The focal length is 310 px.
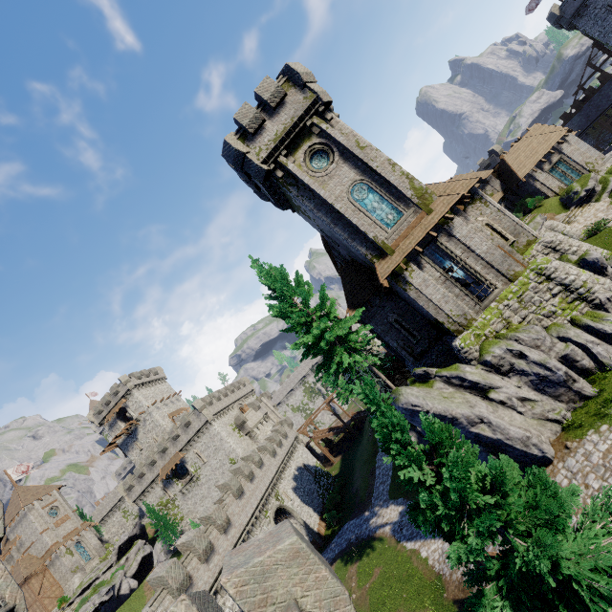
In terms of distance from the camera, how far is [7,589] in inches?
247

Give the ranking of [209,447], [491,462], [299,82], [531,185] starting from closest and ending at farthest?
[491,462]
[299,82]
[531,185]
[209,447]

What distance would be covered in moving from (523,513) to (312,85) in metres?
24.1

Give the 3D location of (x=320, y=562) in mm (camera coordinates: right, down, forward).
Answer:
(246, 4264, 5082)

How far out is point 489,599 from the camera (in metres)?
8.32

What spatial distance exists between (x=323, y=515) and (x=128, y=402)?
43.3 meters

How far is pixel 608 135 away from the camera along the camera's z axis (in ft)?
161

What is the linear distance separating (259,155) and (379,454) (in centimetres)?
3386

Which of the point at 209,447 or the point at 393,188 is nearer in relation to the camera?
the point at 393,188

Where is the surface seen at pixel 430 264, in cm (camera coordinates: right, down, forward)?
(768, -256, 1884)

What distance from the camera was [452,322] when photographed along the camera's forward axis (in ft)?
60.8

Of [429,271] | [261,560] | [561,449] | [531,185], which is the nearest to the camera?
[261,560]

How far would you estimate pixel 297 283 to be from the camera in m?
19.8

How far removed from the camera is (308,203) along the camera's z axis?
67.9ft

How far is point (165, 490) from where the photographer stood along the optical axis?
50188mm

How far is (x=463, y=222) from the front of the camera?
60.7 ft

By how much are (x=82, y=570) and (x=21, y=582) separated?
7.86 m

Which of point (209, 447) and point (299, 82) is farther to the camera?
point (209, 447)

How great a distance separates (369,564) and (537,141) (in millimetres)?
45959

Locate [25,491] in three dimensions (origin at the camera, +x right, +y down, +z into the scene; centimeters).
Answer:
(-4976, 3297, 5425)

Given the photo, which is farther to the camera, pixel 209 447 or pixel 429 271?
pixel 209 447

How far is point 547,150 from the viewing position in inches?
1336

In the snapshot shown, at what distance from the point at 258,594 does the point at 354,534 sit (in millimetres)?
30386
